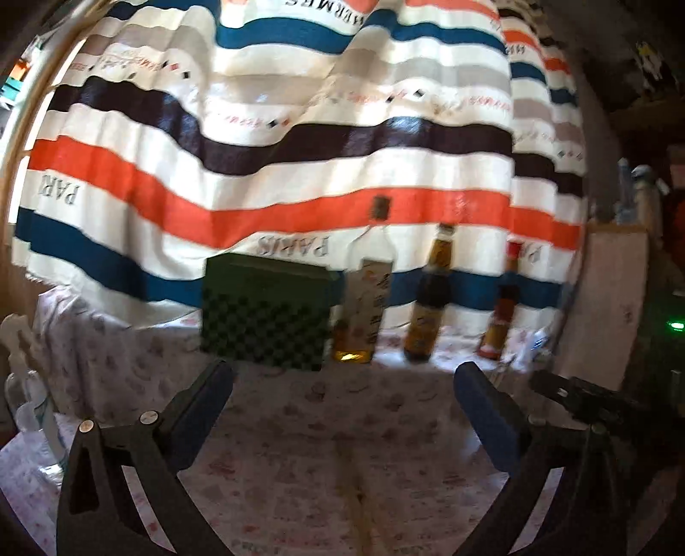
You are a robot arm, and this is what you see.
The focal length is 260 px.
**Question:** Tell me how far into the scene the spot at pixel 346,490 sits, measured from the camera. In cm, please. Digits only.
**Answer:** 27.8

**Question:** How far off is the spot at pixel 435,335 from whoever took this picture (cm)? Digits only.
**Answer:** 43.0

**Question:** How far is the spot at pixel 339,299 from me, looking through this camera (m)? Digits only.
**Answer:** 0.398

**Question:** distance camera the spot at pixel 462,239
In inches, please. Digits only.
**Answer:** 16.1

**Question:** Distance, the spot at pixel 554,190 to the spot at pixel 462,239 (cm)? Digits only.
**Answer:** 27.8

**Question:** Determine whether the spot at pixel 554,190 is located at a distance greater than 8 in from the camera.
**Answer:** Yes

